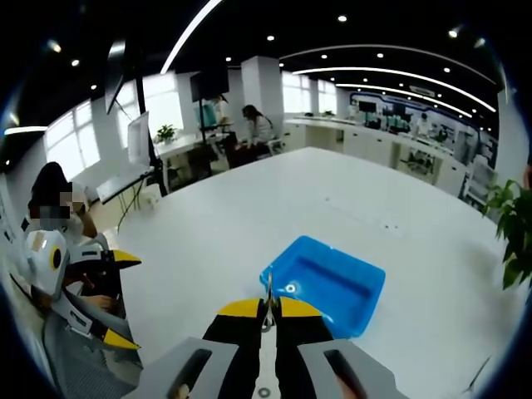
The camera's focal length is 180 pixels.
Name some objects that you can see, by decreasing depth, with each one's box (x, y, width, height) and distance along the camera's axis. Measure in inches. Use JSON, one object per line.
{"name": "computer monitor", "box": [358, 101, 19, 12], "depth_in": 155.9}
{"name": "computer monitor", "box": [393, 103, 13, 13], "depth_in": 134.2}
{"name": "white cabinet", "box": [281, 124, 25, 27], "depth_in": 123.6}
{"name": "green leafy plant", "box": [155, 125, 20, 18], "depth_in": 93.7}
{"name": "white cabinet", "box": [343, 131, 25, 28], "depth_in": 88.6}
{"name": "gray office chair", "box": [267, 138, 16, 17], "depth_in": 87.1}
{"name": "white cabinet", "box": [366, 136, 27, 31], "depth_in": 78.4}
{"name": "computer monitor", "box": [190, 65, 39, 37], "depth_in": 51.4}
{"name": "computer monitor", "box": [128, 111, 22, 55], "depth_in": 21.8}
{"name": "blue plastic tray", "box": [260, 236, 126, 102], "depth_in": 10.1}

